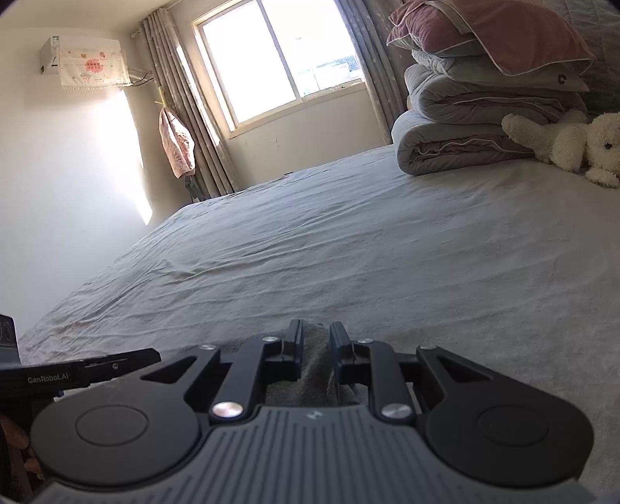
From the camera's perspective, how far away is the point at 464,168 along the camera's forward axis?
60.2cm

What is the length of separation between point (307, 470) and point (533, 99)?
2.645ft

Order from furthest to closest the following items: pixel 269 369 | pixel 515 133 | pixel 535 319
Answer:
pixel 515 133 > pixel 535 319 > pixel 269 369

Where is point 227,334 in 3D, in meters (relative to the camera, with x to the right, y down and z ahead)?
(-0.104, 0.095, 0.334)

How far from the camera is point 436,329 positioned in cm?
22.5

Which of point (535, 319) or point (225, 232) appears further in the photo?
point (225, 232)

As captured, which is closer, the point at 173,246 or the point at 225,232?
the point at 225,232

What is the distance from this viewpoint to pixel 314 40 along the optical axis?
2096 mm

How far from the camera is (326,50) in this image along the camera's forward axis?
6.974ft

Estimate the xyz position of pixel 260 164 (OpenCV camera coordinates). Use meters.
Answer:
(-0.499, -0.881, 2.641)

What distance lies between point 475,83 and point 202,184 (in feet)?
8.658

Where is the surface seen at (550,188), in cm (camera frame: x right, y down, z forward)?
(39.3, -11.3, 34.5)

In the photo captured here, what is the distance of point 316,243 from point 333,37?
2509 mm

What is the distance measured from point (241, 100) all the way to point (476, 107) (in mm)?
2512

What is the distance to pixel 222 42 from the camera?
7.219 feet

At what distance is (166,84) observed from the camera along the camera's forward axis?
86.97 inches

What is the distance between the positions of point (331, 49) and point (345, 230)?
2443 millimetres

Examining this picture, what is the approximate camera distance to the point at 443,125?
0.602 m

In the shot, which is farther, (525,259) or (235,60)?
(235,60)

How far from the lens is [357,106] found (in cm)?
223.8

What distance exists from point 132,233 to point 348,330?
231.2cm

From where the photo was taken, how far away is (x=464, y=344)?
197mm

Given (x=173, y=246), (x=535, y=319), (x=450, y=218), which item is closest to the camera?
(x=535, y=319)
